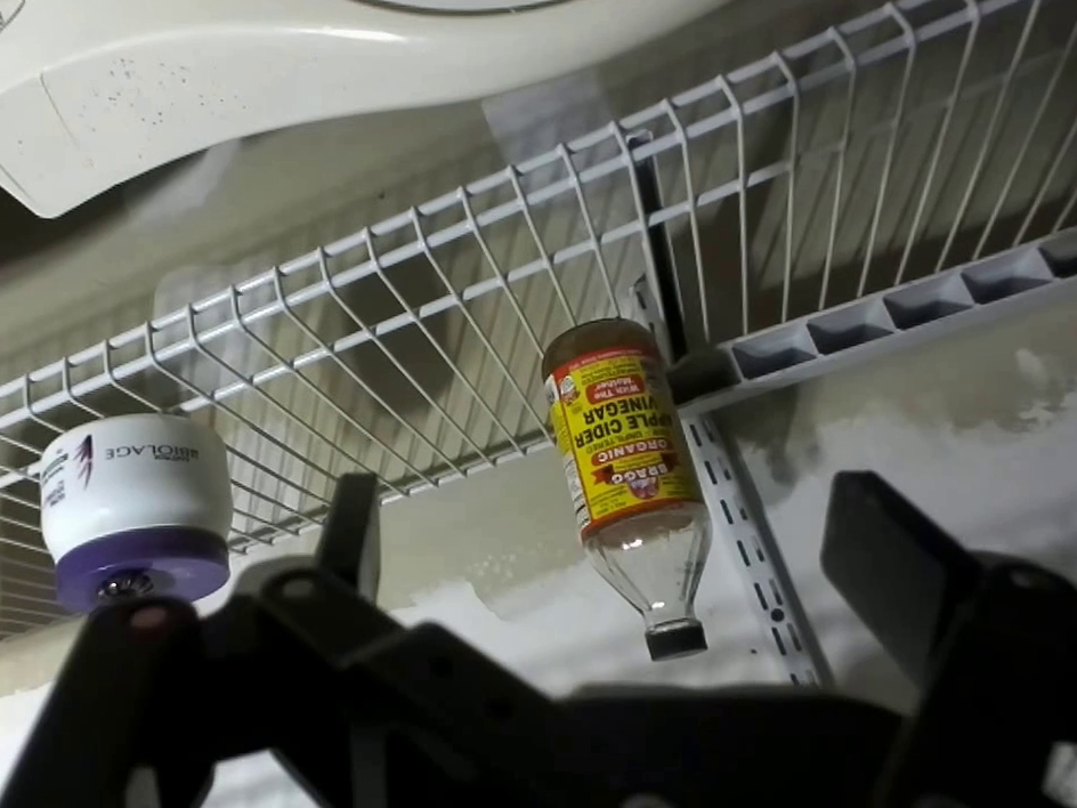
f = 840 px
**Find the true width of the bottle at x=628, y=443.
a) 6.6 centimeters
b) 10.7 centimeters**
a) 6.6 centimeters

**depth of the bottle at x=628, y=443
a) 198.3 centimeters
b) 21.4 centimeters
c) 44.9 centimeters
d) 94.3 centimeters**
c) 44.9 centimeters

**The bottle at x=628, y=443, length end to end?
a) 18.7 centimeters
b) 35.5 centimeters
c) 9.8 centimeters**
a) 18.7 centimeters

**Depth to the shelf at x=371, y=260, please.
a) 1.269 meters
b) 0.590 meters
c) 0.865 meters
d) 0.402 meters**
d) 0.402 meters

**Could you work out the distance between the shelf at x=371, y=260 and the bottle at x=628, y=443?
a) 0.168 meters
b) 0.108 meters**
a) 0.168 meters

